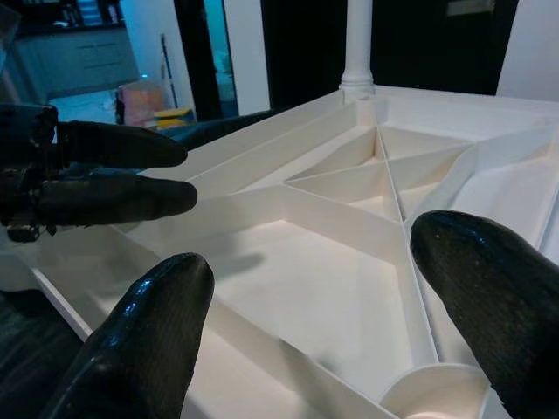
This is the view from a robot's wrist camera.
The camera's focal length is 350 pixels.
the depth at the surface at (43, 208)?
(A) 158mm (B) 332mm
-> A
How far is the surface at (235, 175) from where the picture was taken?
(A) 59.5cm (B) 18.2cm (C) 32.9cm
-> C
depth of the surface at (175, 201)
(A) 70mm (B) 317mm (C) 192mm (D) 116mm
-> C
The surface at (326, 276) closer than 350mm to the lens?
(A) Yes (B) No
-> A
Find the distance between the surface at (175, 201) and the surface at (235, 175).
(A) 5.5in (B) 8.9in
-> A
